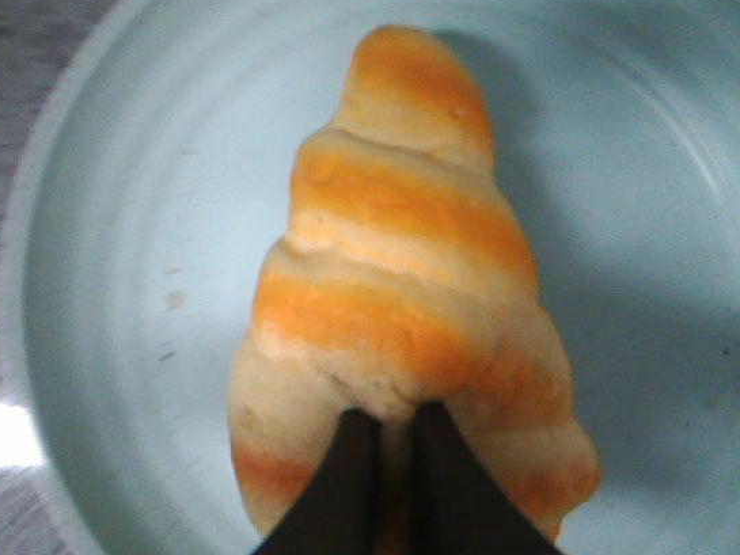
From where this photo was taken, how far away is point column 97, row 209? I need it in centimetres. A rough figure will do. 17 centimeters
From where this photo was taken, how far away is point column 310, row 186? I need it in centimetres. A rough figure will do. 12 centimeters
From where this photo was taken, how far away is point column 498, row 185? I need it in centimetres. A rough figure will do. 17 centimeters
